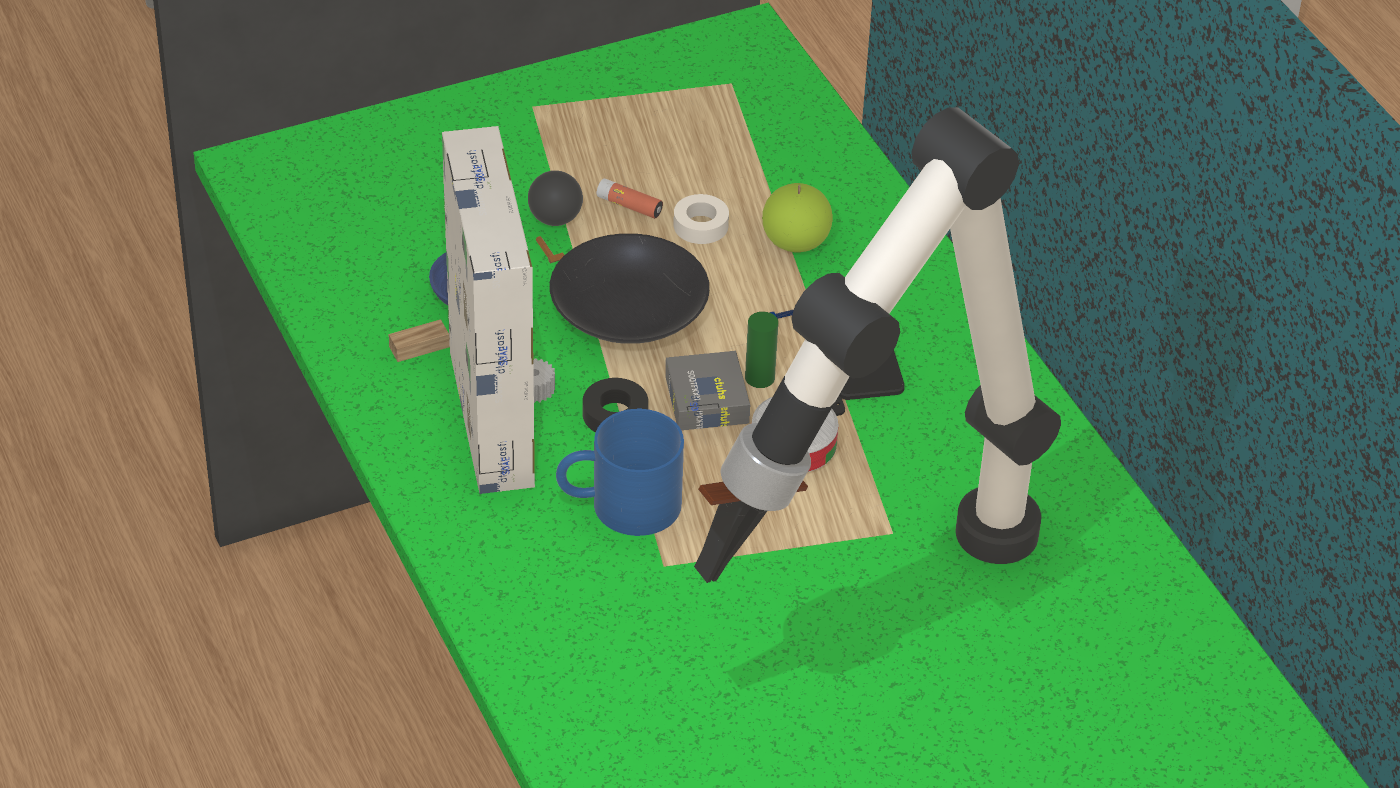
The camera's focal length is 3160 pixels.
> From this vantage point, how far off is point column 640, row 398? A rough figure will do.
Around 3.1 meters.
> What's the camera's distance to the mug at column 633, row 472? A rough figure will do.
Close to 3.0 meters.
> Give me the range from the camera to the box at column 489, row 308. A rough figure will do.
Approximately 2.9 meters.
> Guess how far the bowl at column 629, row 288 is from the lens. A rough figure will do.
Looks like 3.3 meters.
